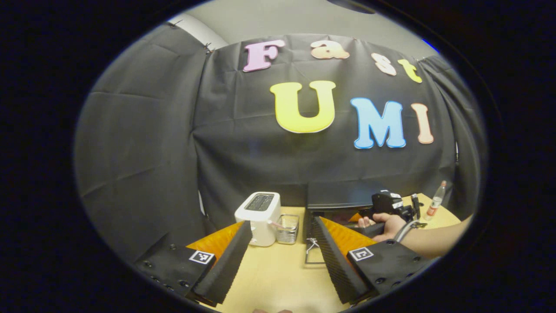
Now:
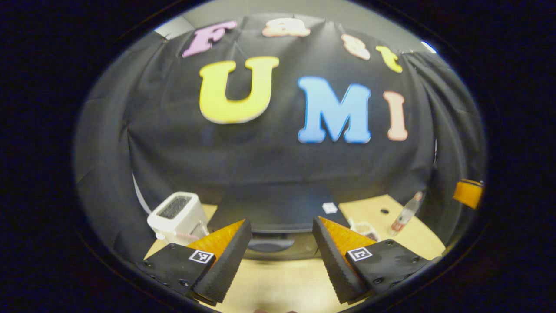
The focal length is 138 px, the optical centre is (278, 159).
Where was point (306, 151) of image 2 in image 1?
[360, 155]
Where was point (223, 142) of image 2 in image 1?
[297, 149]
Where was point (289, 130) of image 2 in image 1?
[346, 139]
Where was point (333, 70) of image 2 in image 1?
[373, 88]
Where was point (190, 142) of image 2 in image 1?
[265, 149]
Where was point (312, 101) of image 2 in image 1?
[362, 117]
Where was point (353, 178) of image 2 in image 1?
[395, 177]
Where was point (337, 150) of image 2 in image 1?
[382, 154]
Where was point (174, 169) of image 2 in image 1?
[244, 173]
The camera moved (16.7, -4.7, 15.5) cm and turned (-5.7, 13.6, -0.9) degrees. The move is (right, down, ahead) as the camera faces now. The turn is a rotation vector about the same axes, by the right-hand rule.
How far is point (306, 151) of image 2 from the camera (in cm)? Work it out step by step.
Match in image 1: (360, 155)
Lens distortion: too large to triangulate
Estimated depth ≈ 59.4 cm
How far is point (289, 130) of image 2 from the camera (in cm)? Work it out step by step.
Match in image 1: (346, 139)
Lens distortion: too large to triangulate
Estimated depth ≈ 56.2 cm
